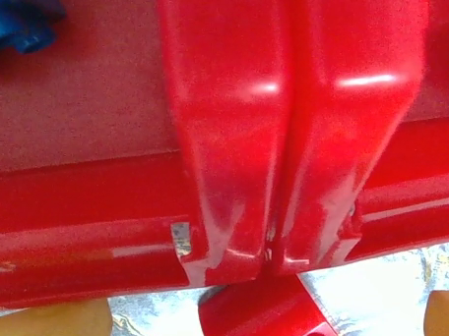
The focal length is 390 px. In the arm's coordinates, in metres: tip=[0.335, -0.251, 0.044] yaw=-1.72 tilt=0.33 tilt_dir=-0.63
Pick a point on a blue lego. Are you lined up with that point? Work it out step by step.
Blue lego: at (1, 4)
Spot straight below the gripper: (257, 285)
Error right in the image: about -0.050 m
Error up in the image: about 0.068 m
Image right, in the arm's axes = (cos(yaw), sin(yaw)) = (cos(-1.72), sin(-1.72)) = (-0.149, -0.989)
Image up, in the arm's axes = (-sin(yaw), cos(yaw)) = (0.989, -0.149)
Move = error right * image right + error up * image up = -0.050 * (-0.149, -0.989) + 0.068 * (0.989, -0.149) = (0.075, 0.039) m
Goal = tip + move = (0.335, -0.251) + (0.075, 0.039) = (0.410, -0.212) m
Distance to move = sqrt(0.075^2 + 0.039^2) = 0.085 m
Lined up (within 0.02 m)? 0.085 >= 0.02, so no
